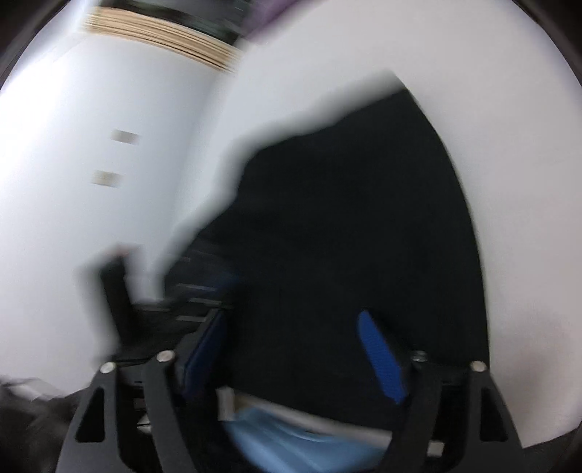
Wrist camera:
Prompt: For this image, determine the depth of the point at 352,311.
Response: 4.4 in

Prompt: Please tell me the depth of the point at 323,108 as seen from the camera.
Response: 6.1 in

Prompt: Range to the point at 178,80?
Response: 56.5 in

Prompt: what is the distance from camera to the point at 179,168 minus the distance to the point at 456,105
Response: 49.7 in

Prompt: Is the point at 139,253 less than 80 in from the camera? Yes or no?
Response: yes

